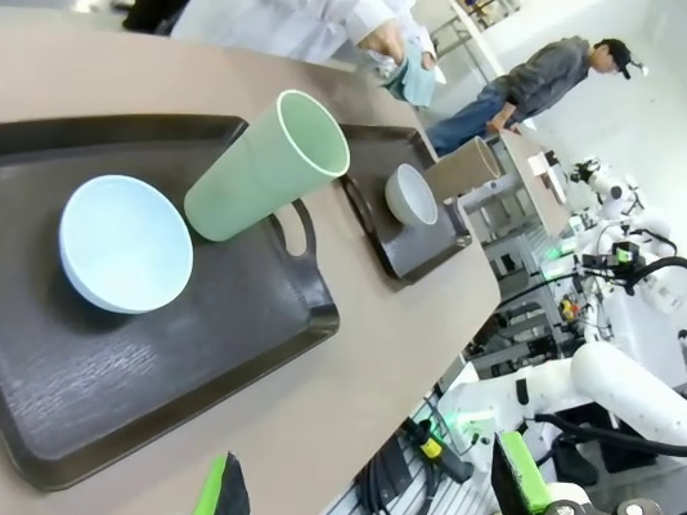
Input: From where this photo was taken, how far away is the spot at [638, 13] in cm?
Output: 399.5
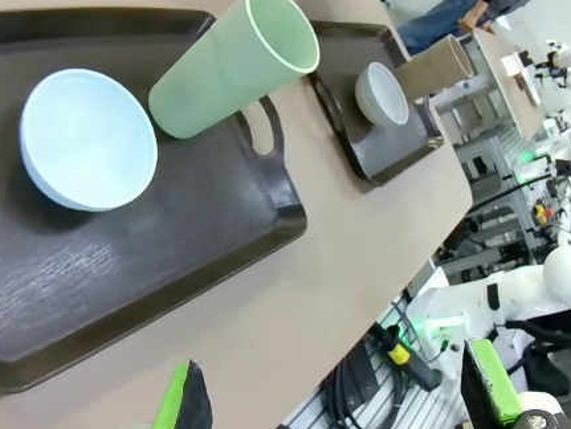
Input: From where this photo was taken, how far away is the spot at [423, 211] in cm?
Output: 106.8
